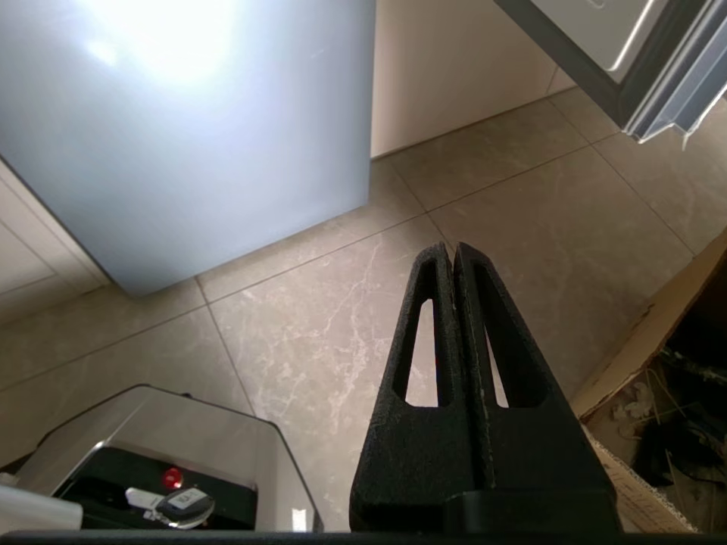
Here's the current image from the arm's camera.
- How far off is the spot at <6, 245> from whoever took this picture? Give it in meters. Round it. Leave out the unit.
= 1.0
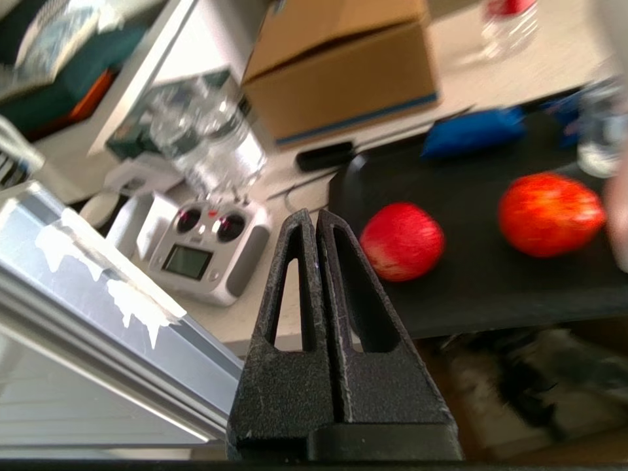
- How far off is the apple near <402, 241> from whoever took this picture? Give it in meters. Round it. Leave out the unit.
= 0.4
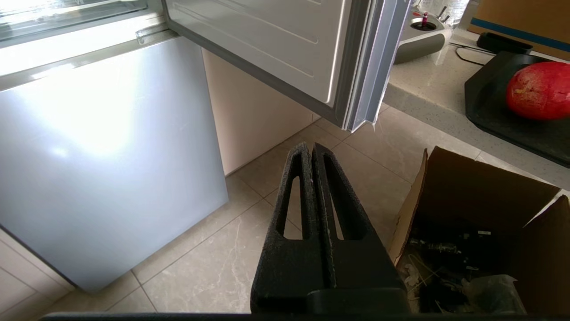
- How far off is the spot at <265, 104> from whoever took this picture? Give it in meters. Round it. Leave out the unit.
= 1.3
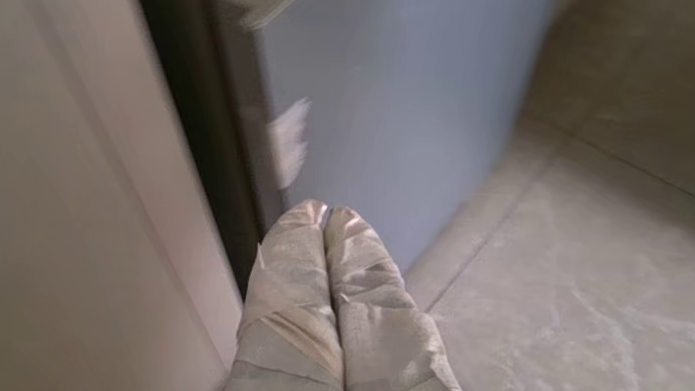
- How far off is the spot at <408, 75> from whoever took this picture? Give it in meters. Round it. Leave out the unit.
= 0.7
